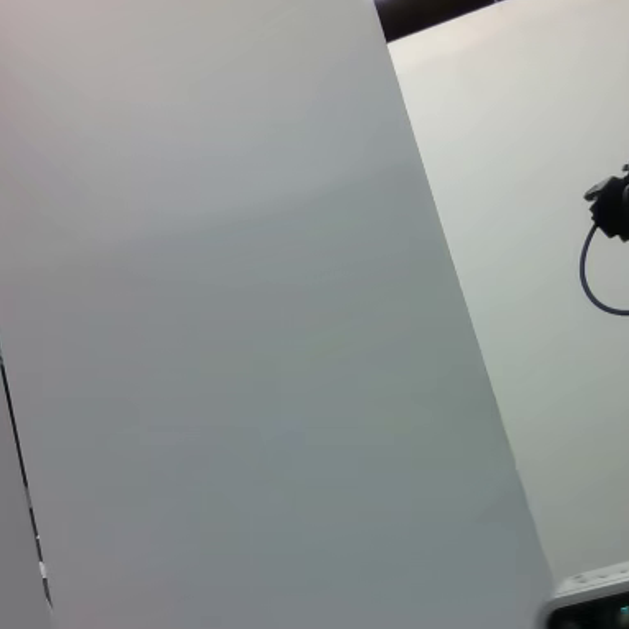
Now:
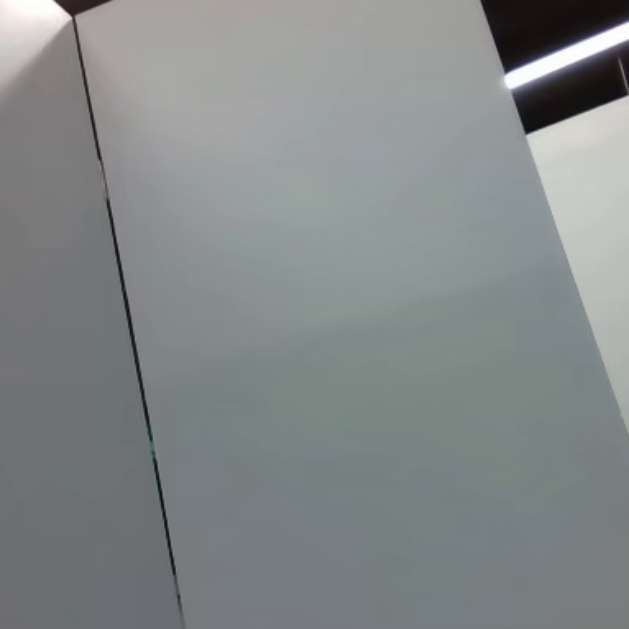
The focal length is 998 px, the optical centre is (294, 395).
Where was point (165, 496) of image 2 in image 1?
[12, 401]
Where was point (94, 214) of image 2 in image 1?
out of view
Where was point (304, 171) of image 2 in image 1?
[157, 60]
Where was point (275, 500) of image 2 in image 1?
[128, 403]
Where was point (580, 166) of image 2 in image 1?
[448, 74]
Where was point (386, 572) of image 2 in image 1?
[240, 474]
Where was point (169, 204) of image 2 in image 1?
[13, 91]
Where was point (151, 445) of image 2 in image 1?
out of view
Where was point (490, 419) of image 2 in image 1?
[344, 322]
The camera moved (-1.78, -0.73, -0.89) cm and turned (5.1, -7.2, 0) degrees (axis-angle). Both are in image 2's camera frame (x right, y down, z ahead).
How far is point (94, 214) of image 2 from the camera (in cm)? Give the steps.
In image 1: out of view, so can't triangulate
Depth ≈ 98.7 cm
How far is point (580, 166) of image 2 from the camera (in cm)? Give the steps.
In image 1: (448, 74)
Lens distortion: small
With the camera's turn undone = (448, 74) rotated by (-5.1, 7.2, 0) degrees = (574, 162)
Disparity in x = 574 − 580 = -6 px, too small to triangulate
Depth ≈ 292.8 cm
